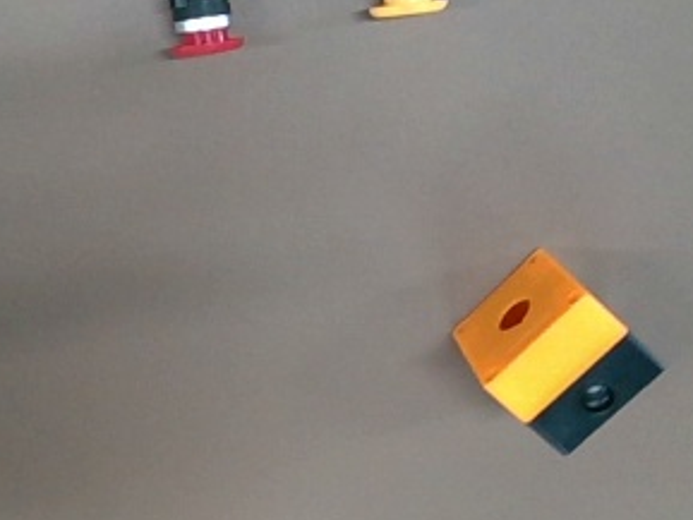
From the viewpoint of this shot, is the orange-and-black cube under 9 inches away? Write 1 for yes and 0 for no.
0

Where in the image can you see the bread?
I can't find the bread in this picture.

